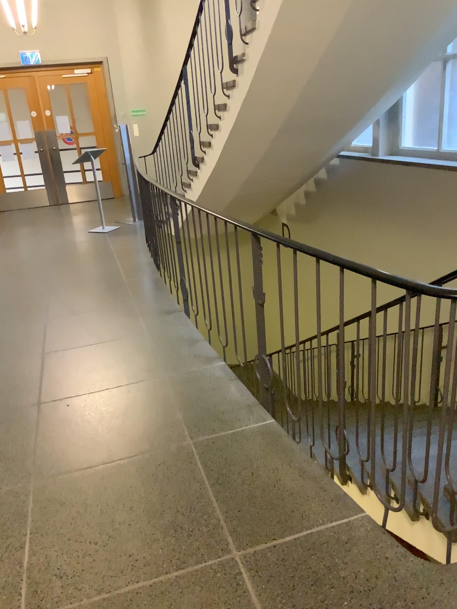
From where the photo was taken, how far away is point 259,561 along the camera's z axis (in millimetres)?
1666

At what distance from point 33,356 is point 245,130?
2643mm

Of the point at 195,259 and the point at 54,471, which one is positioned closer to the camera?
the point at 54,471

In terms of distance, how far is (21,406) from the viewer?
2.73 meters

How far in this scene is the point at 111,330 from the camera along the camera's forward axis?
3.64 meters

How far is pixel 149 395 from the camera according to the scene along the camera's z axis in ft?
9.02

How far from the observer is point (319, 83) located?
3775 millimetres

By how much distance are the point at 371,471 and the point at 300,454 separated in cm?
33

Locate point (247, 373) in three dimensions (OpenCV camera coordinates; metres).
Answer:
(0.11, 0.43, 2.86)

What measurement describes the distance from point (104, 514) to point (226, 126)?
139 inches

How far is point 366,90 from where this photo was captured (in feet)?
13.2

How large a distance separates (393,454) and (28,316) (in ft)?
9.90

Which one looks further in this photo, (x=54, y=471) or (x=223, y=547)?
(x=54, y=471)

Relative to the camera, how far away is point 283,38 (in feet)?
10.9

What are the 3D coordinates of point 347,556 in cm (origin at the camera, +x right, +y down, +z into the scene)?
(39, 85, 165)

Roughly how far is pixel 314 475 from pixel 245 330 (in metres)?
0.89

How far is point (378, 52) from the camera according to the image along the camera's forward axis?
3551 mm

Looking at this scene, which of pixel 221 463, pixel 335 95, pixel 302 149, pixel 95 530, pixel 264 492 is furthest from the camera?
pixel 302 149

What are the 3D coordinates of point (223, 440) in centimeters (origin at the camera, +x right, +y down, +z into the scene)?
(-2, 65, 231)

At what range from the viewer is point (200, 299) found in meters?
3.29

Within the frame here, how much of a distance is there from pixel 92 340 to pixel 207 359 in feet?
2.95

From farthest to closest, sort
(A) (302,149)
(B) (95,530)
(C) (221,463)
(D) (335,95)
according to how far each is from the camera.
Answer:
(A) (302,149), (D) (335,95), (C) (221,463), (B) (95,530)
